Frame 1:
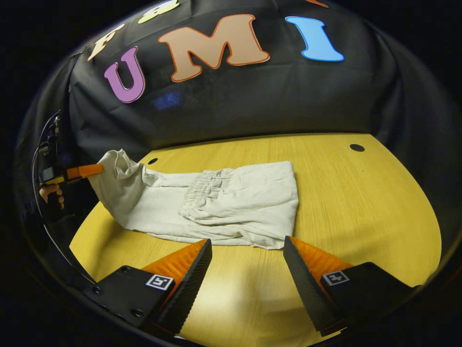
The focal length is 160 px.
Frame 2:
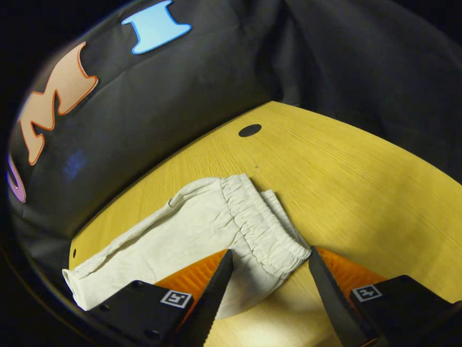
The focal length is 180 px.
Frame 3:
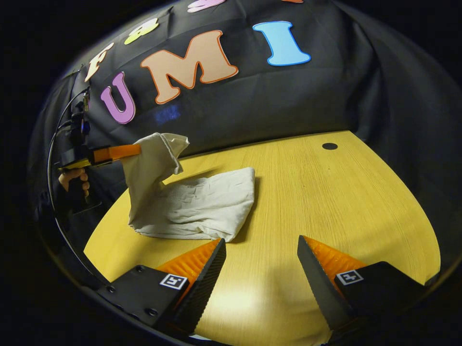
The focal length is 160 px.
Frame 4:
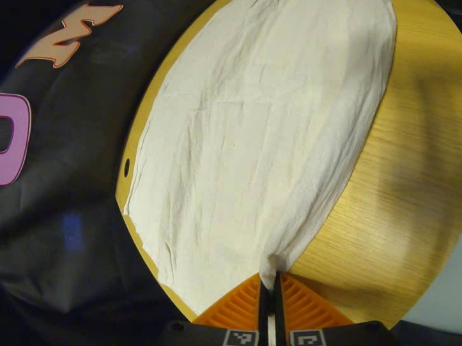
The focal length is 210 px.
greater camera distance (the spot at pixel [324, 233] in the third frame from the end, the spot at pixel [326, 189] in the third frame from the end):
The spot at pixel [326, 189] in the third frame from the end
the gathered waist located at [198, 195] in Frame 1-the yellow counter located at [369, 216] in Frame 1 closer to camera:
The yellow counter
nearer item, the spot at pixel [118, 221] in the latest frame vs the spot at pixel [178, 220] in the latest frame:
The spot at pixel [178, 220] in the latest frame
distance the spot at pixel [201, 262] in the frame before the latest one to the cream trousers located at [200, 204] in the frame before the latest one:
28.2 cm
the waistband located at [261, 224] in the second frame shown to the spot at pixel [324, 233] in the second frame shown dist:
6.2 cm
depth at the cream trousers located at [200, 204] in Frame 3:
37.9 cm
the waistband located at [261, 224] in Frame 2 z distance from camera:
15.7 cm
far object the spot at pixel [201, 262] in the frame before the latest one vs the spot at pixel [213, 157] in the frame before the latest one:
The spot at pixel [213, 157] in the frame before the latest one
